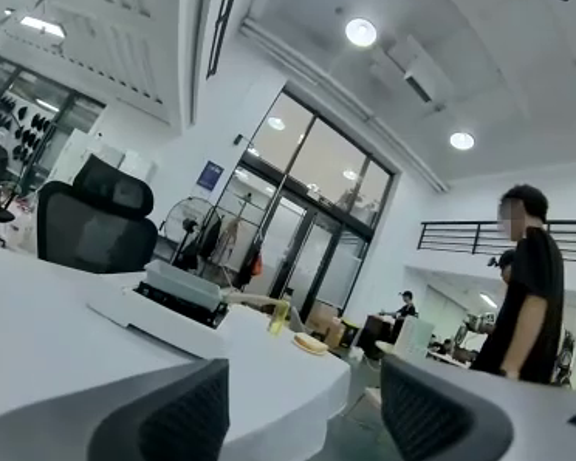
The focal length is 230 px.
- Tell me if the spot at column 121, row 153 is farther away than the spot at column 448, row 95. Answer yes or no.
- no
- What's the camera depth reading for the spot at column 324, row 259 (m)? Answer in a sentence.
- The spot at column 324, row 259 lies at roughly 4.98 m from the camera.
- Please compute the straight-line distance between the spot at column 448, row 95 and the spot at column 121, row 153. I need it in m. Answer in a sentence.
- The 3D distance between the spot at column 448, row 95 and the spot at column 121, row 153 comes to 5.70 m.
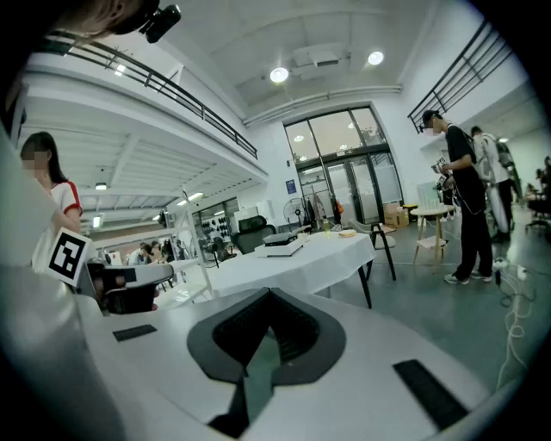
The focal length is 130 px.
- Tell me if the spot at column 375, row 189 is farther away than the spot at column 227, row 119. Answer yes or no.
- yes
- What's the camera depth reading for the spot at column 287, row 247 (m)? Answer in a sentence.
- The spot at column 287, row 247 lies at roughly 0.86 m from the camera.
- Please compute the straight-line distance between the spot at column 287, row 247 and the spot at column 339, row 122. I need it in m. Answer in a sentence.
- The 3D distance between the spot at column 287, row 247 and the spot at column 339, row 122 comes to 5.42 m.
